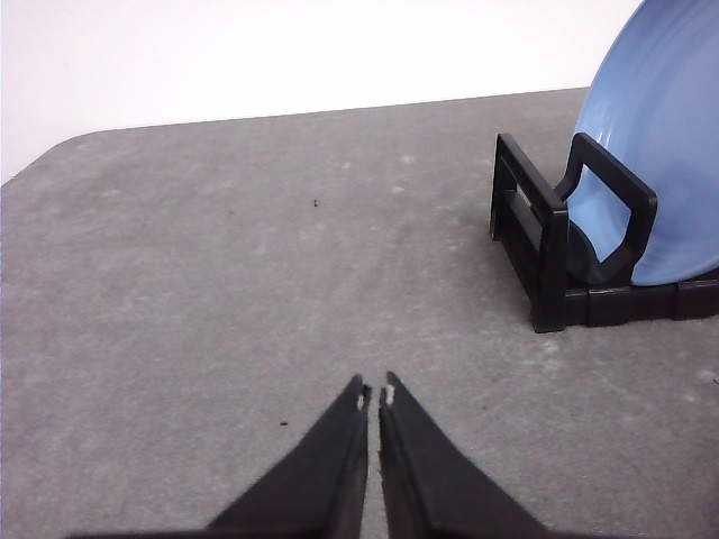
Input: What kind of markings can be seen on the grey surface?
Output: The grey surface has a mottled, speckled appearance with a few small dark spots.
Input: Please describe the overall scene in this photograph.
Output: The photograph shows a mostly bare grey surface with a pale background beyond its far edge. A black rack on the right holds a light blue plate, which is partly cut off by the edge of the frame. The dark fingers of a gripper extend into view from the bottom.
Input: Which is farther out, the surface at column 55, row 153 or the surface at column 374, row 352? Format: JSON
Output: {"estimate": "surface at column 55, row 153"}
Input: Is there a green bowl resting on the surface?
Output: No, there is no green bowl on the surface.
